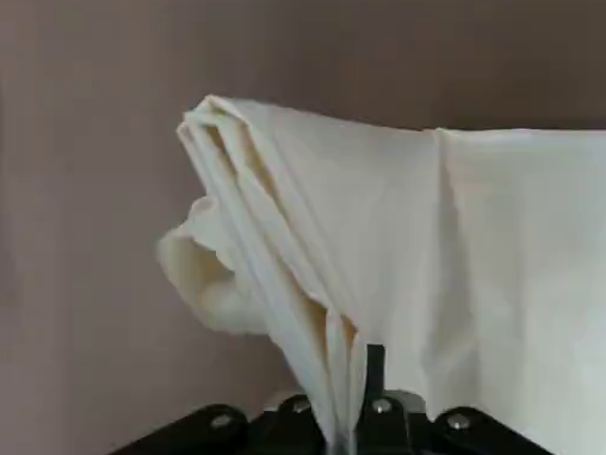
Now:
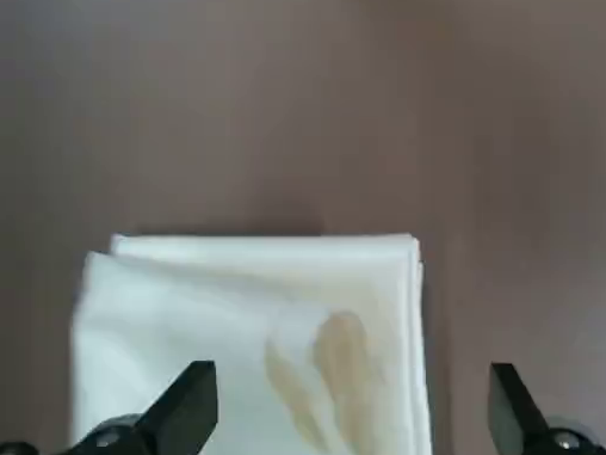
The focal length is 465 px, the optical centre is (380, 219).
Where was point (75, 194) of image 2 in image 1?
[379, 72]
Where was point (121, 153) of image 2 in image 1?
[418, 26]
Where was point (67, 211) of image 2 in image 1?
[373, 91]
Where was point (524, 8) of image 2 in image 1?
out of view
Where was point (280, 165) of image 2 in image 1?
[587, 28]
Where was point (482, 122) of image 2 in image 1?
out of view
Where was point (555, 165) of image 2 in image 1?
out of view
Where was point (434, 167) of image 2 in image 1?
out of view
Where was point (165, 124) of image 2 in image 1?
out of view
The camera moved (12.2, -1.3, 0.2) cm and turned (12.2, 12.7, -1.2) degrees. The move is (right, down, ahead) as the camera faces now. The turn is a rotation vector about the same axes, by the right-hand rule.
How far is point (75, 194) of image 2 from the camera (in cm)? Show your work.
Match in image 1: (379, 72)
Lens distortion: small
With the camera's turn undone = (379, 72) rotated by (-12.2, -12.7, 1.2) degrees = (278, 173)
Disparity in x = 278 − 75 = 203 px
Pixels from centre = 278 − 380 = -102 px
Depth = (focal length × move right − pixels from centre × move ahead) / disparity = (465 × 12.2 − (-102) × 0.2) / 203 = (5673 − (-20.4)) / 203 = 5693.4 / 203 = 28.0 cm
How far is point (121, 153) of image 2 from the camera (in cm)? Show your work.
Match in image 1: (418, 26)
Lens distortion: small
With the camera's turn undone = (418, 26) rotated by (-12.2, -12.7, 1.2) degrees = (318, 133)
Disparity in x = 318 − 121 = 197 px
Pixels from centre = 318 − 380 = -62 px
Depth = (focal length × move right − pixels from centre × move ahead) / disparity = (465 × 12.2 − (-62) × 0.2) / 197 = (5673 − (-12.4)) / 197 = 5685.4 / 197 = 28.9 cm
